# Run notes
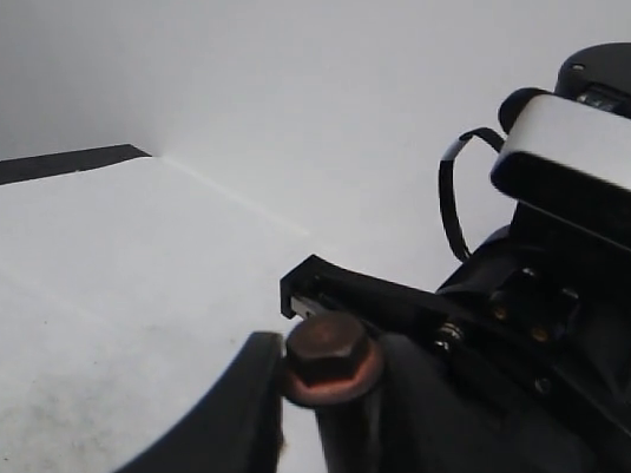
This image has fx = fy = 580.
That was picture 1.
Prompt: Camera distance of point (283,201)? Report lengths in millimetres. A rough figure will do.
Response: About 809 millimeters.

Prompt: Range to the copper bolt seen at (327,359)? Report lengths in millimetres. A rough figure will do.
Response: Approximately 98 millimeters.

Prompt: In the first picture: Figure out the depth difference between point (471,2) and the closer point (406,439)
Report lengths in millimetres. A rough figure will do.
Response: Point (471,2) is 540 millimeters farther back.

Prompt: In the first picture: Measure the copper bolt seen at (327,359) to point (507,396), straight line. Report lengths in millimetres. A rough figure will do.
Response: The distance is about 98 millimeters.

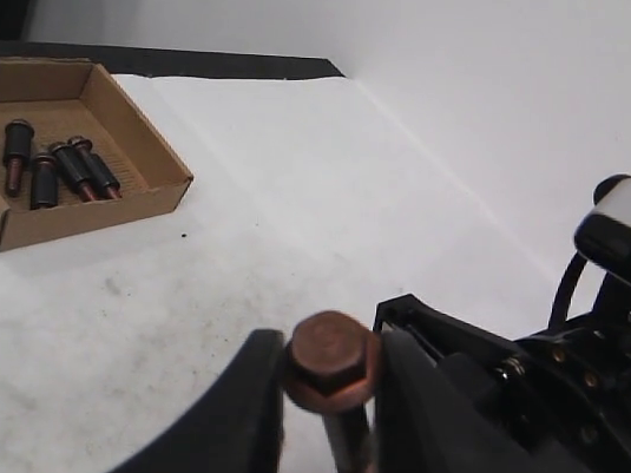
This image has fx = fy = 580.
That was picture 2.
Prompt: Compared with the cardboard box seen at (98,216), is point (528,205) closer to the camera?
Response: no

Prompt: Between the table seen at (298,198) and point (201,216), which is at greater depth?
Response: The table seen at (298,198), it's more distant.

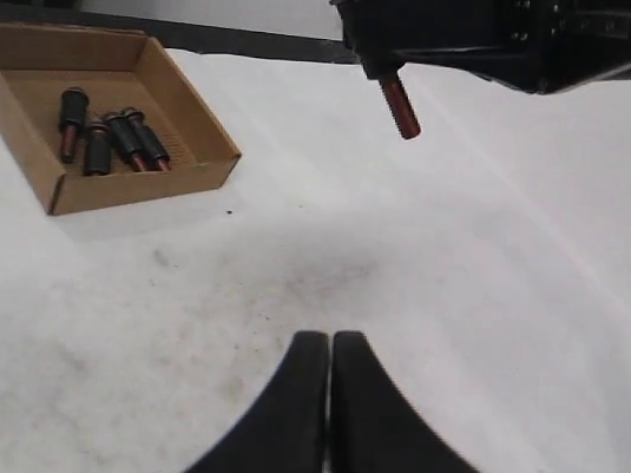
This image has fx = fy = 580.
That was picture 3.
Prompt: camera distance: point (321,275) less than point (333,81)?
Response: yes

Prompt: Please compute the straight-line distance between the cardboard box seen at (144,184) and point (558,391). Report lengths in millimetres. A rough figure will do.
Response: 412 millimeters or so.

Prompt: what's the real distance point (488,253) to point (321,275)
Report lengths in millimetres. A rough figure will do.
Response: They're about 251 millimeters apart.

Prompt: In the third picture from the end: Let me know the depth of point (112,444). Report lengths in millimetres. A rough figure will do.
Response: Close to 402 millimeters.

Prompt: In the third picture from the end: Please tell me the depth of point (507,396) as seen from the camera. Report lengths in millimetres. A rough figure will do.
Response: Around 175 millimeters.

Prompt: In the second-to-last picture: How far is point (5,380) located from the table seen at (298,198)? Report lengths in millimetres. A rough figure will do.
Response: 335 millimeters

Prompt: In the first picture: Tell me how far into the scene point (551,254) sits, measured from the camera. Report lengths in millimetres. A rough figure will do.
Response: The depth is 200 millimeters.

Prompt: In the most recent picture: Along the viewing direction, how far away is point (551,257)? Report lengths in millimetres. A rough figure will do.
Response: Maybe 721 millimeters.

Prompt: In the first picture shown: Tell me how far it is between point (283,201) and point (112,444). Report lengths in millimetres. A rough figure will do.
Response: approx 459 millimeters

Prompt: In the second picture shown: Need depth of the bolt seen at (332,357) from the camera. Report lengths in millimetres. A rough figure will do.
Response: That's 101 millimeters.

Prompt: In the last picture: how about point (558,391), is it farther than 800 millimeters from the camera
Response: no

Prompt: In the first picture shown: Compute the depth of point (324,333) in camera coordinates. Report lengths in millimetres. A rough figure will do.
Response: Approximately 103 millimeters.

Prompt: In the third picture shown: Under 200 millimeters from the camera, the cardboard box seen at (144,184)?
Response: no

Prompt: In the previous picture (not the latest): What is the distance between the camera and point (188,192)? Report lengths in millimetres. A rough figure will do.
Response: The depth is 526 millimeters.

